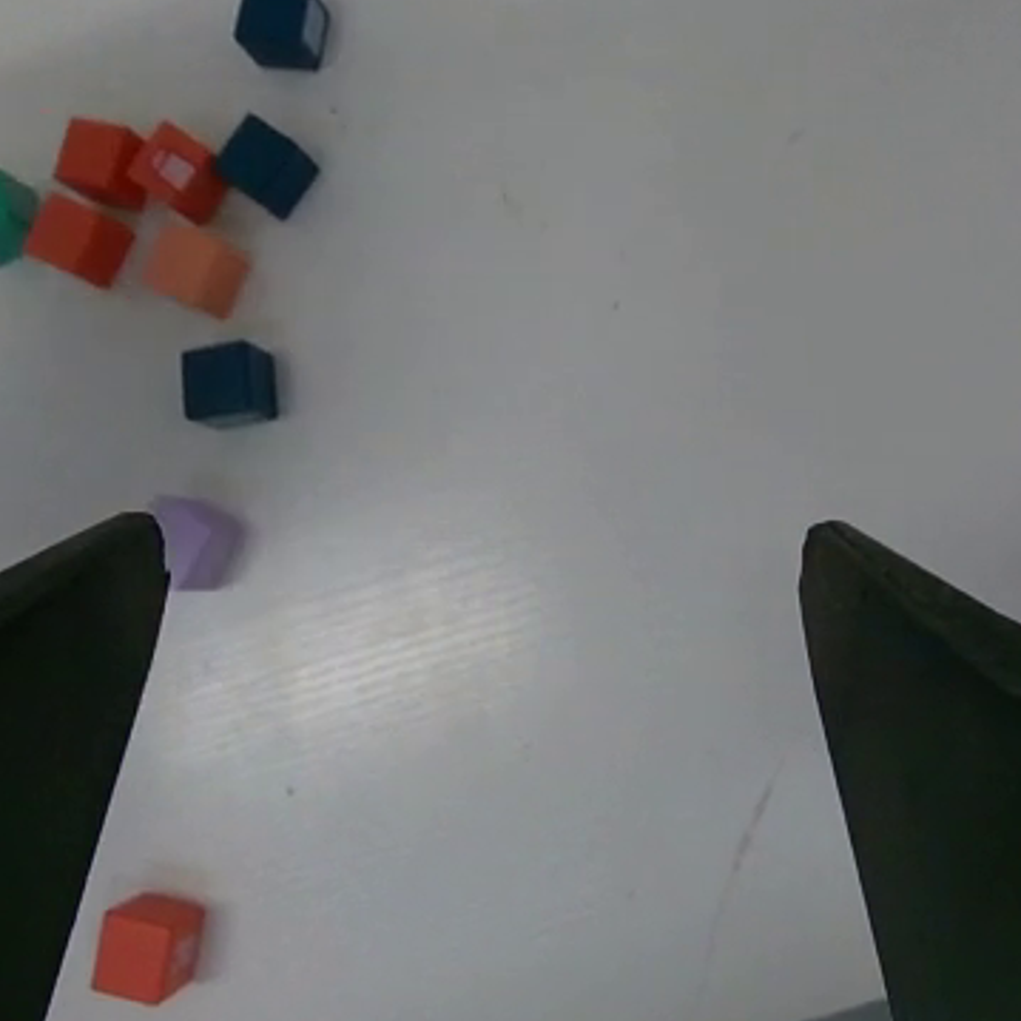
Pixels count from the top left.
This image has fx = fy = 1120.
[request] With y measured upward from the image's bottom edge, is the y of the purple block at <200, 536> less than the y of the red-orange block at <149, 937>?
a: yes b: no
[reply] b
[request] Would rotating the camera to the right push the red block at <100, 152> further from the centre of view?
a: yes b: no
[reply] a
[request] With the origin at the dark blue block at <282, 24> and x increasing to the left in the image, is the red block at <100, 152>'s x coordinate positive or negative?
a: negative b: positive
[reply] b
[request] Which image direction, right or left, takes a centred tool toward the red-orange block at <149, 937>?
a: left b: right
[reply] a
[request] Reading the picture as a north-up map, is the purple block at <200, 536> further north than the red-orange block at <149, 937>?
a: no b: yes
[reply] b
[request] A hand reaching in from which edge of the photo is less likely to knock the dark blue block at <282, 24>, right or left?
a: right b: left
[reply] a
